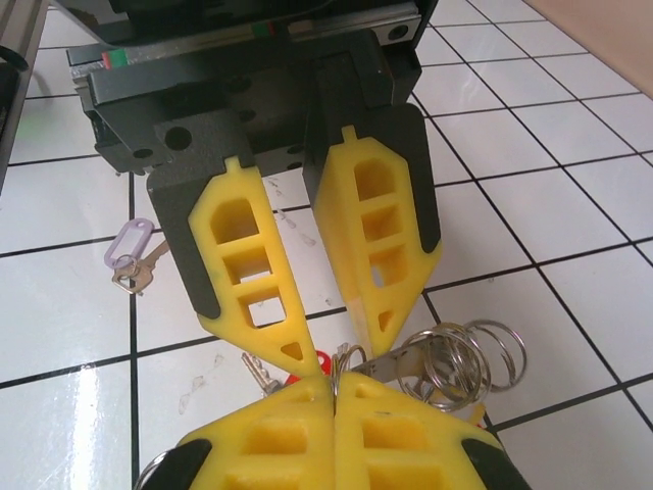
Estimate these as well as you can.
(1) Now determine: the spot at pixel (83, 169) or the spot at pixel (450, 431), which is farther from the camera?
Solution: the spot at pixel (83, 169)
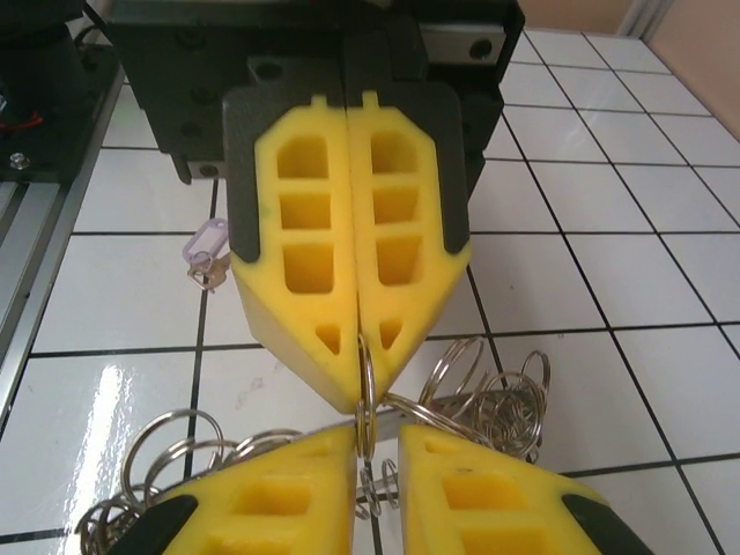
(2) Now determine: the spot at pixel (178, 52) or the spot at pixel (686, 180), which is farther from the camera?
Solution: the spot at pixel (686, 180)
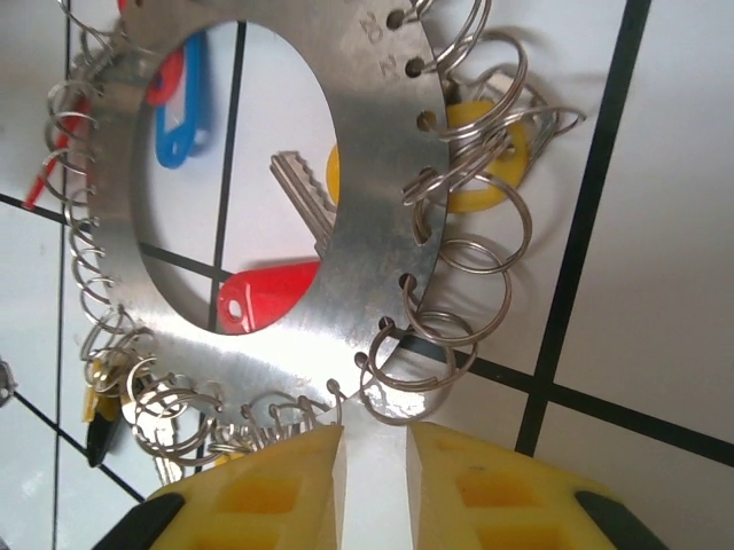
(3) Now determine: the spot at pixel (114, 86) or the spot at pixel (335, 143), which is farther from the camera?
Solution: the spot at pixel (114, 86)
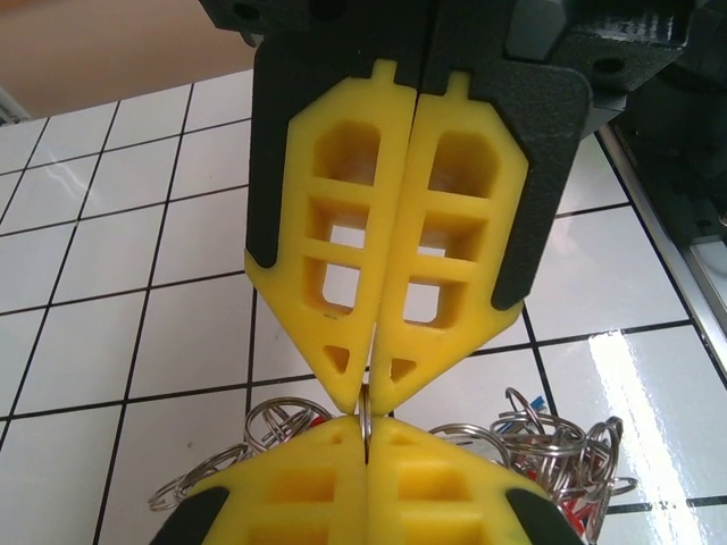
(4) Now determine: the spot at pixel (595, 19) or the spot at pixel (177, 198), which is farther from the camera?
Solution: the spot at pixel (177, 198)
